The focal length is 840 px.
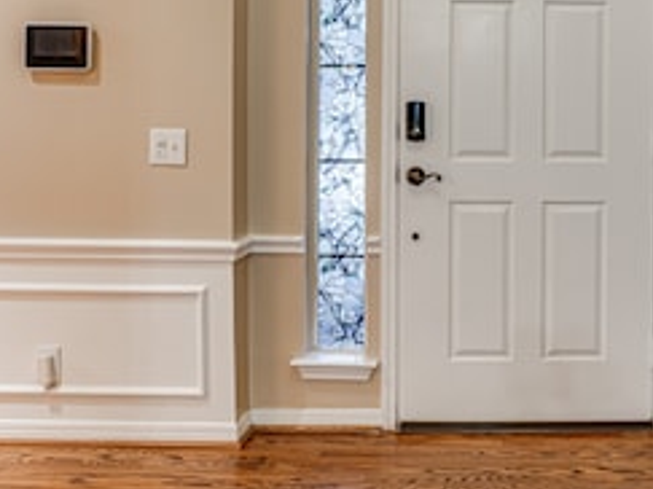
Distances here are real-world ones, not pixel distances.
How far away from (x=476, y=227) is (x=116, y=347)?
1.27 metres

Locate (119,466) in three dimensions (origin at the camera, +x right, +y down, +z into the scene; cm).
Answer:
(-61, 68, 302)

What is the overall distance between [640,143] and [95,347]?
1.98m

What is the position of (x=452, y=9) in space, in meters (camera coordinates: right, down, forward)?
(0.43, -0.81, 2.81)

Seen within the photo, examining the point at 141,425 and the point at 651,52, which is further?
the point at 141,425

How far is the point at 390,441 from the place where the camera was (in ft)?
9.81

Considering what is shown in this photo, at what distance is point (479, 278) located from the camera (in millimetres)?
2925

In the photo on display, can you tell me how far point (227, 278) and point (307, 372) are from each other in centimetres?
44

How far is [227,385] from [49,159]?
962 millimetres

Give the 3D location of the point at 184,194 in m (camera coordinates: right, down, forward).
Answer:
(-0.45, -0.18, 3.01)

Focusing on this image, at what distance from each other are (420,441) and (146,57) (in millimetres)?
1587

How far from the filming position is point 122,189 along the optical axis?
3.05 m

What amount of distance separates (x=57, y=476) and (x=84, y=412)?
28 centimetres

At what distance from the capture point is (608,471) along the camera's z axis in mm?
2610

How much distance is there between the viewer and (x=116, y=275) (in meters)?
3.10

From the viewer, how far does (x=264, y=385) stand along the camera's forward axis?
3181mm

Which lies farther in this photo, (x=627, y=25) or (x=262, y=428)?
(x=262, y=428)

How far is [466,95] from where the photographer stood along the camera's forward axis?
9.30ft

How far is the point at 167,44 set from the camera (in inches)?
116

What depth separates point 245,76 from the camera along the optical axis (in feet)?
9.90
